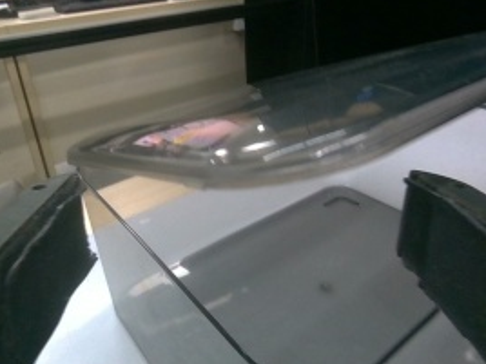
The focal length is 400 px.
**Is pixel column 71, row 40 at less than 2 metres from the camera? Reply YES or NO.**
YES

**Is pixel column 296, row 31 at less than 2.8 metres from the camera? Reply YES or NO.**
YES

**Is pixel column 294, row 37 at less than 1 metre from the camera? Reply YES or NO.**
NO

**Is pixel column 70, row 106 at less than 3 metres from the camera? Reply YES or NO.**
YES

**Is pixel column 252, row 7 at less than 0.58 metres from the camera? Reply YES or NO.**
NO

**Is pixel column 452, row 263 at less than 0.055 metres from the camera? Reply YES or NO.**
NO

